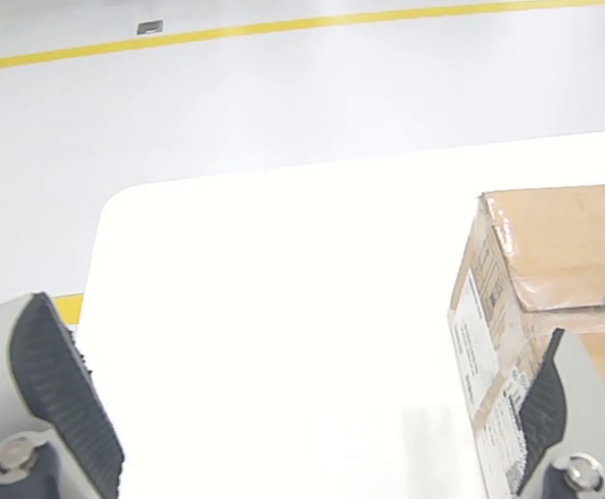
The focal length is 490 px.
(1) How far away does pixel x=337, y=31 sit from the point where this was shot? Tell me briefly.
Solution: The z-distance from the camera to pixel x=337, y=31 is 2255 mm.
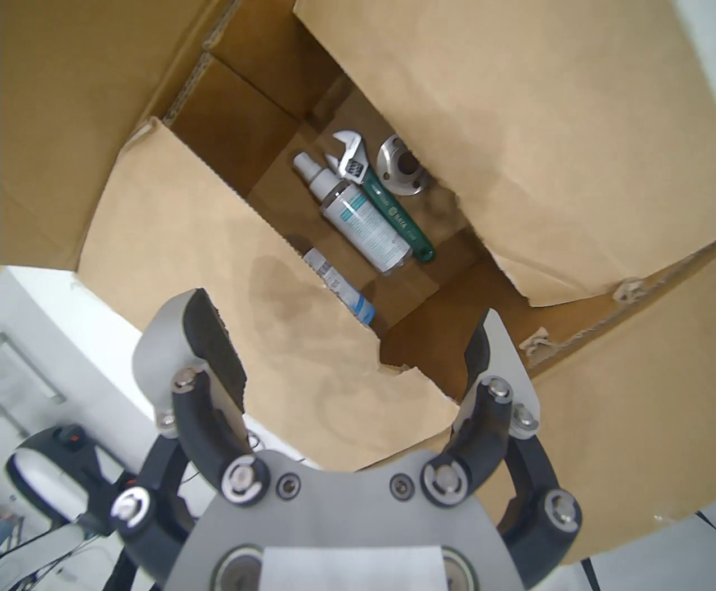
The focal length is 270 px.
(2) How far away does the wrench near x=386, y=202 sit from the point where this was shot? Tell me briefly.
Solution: The z-distance from the camera to the wrench near x=386, y=202 is 252 mm.
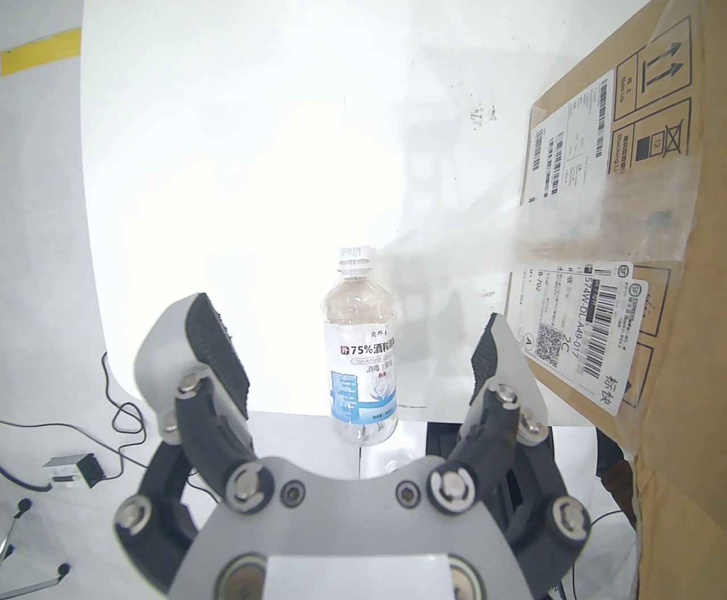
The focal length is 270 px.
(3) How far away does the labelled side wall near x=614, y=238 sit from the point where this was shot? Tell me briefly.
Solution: The z-distance from the camera to the labelled side wall near x=614, y=238 is 145 mm.
